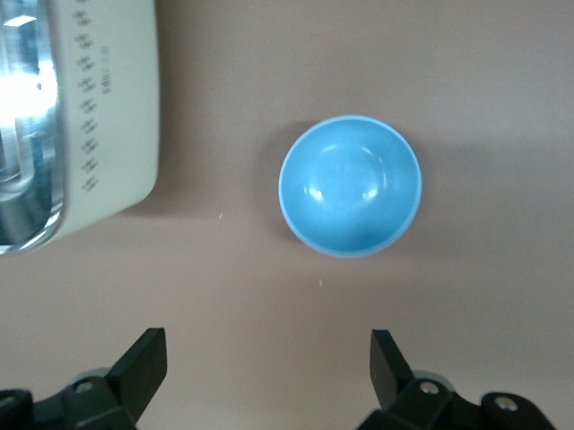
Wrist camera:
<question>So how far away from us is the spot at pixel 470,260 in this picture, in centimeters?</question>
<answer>~39.9 cm.</answer>
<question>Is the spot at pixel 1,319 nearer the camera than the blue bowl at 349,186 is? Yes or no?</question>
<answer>No.</answer>
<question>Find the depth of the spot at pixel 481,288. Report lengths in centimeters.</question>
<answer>~40.7 cm.</answer>
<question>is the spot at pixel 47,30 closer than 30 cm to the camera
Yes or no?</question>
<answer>Yes.</answer>
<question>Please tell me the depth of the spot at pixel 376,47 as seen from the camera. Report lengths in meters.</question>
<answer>~0.347 m.</answer>
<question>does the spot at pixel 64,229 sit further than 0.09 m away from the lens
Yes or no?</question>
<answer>Yes.</answer>
